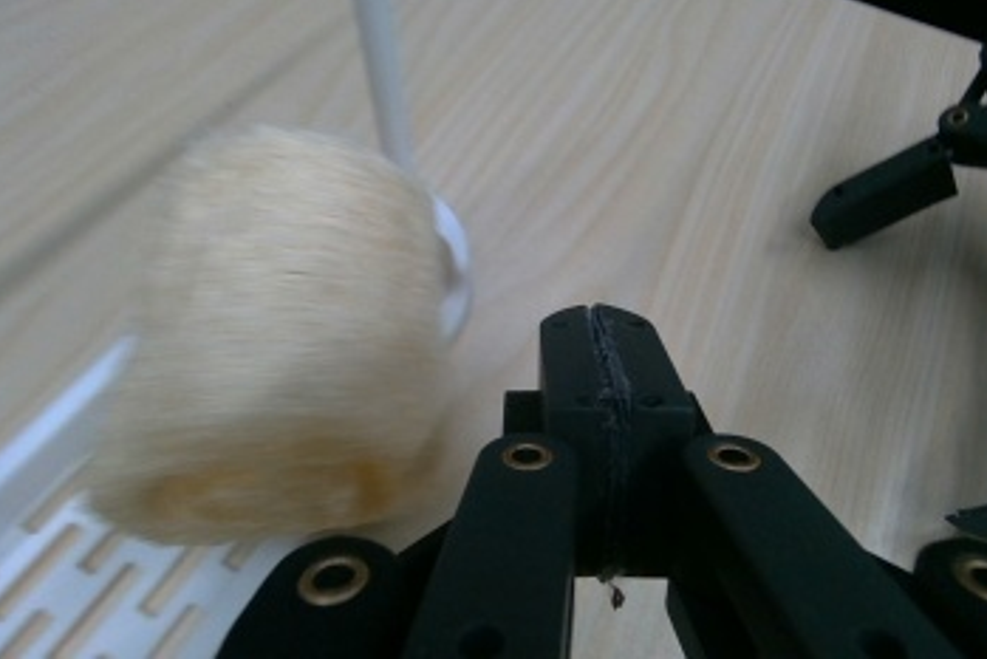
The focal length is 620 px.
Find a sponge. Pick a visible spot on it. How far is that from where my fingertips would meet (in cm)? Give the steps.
Where the fingertips would meet: pixel (589, 360), depth ~ 11.4 cm
Sponge: pixel (272, 411), depth ~ 11.1 cm
Ahead = object depth - fingertip depth = 11.1 - 11.4 = -0.3 cm
Right of the fingertips ~ -5.8 cm
Down from the fingertips ~ 0.9 cm
Distance = sqrt(ahead**2 + right**2 + down**2) = sqrt((-0.3)**2 + (-5.8)**2 + 0.9**2) = 5.9 cm
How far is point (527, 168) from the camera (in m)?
0.221
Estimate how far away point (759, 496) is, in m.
0.064
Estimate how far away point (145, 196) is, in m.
0.198
